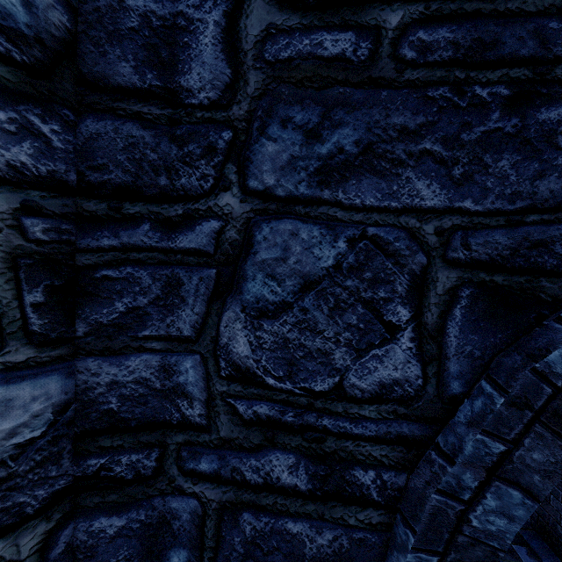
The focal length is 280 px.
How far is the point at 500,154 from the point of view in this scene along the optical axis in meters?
0.96

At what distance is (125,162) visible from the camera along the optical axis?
103 centimetres

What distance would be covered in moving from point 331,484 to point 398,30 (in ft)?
5.45

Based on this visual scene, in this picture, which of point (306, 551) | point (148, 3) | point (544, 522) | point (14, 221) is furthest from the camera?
point (544, 522)

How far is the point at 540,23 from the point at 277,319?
1336mm

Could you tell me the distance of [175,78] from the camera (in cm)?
106

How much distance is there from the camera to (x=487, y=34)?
95cm

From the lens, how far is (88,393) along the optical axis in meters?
1.03

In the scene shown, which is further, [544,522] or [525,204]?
[544,522]

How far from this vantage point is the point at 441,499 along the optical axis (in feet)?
3.06

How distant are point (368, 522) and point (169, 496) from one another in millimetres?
781

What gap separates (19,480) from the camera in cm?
89

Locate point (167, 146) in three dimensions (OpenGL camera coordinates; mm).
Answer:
(-431, 511, -1065)

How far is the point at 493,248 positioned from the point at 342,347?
0.63 metres

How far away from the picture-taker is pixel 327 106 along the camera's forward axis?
3.31ft

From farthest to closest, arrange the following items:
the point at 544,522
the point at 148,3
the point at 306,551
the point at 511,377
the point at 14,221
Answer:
the point at 544,522
the point at 306,551
the point at 148,3
the point at 511,377
the point at 14,221

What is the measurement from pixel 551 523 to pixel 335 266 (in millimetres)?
5612

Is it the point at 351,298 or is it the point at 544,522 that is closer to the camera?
the point at 351,298

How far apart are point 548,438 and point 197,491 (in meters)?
1.25

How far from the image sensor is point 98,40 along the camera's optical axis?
0.98 m

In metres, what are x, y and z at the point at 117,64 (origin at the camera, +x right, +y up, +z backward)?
(-0.58, 0.77, -1.00)

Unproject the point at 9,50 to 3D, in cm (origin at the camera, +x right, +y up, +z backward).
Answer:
(-79, 67, -81)

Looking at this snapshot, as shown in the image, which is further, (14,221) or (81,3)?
(81,3)
